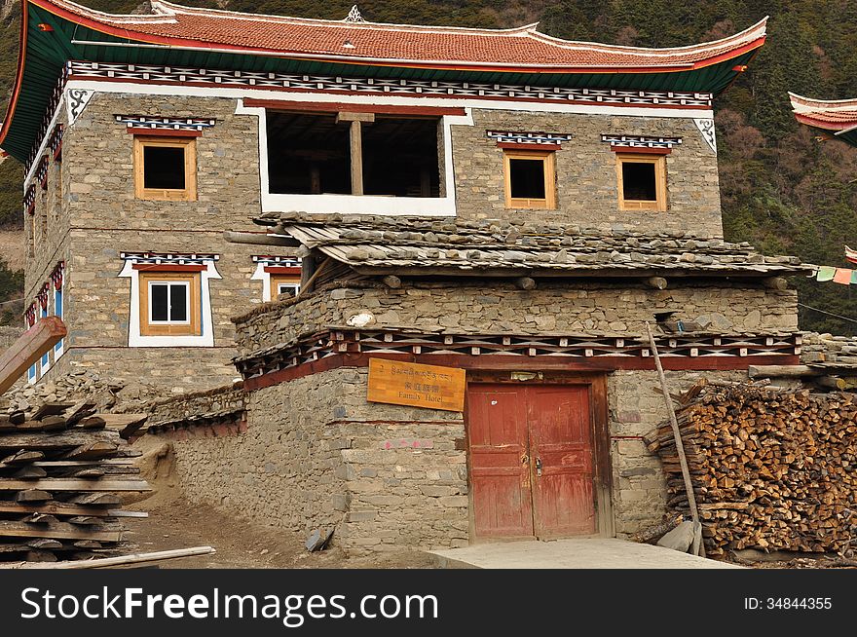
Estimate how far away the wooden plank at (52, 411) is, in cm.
982.8
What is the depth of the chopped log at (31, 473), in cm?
972.7
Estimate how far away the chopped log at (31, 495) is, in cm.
960.9
